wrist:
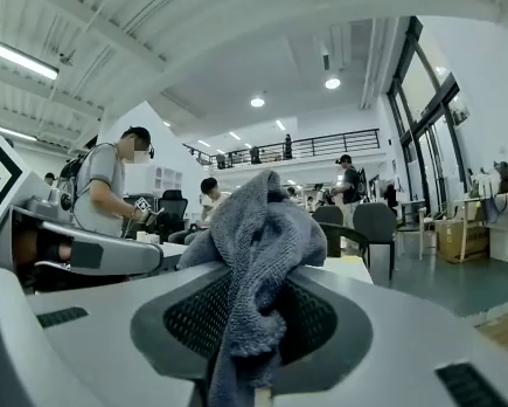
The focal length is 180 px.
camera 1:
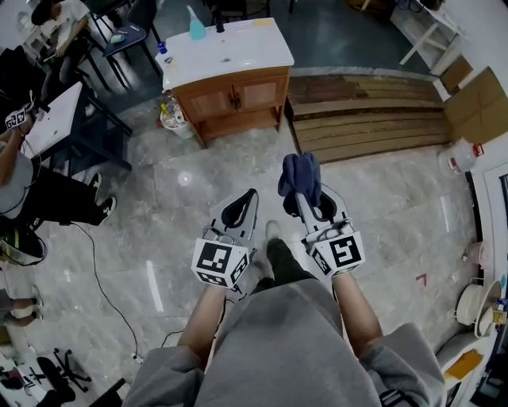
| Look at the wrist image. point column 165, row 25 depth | 3.8 feet |
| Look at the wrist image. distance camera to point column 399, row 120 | 13.1 feet |
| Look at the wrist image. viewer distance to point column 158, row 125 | 12.4 feet |
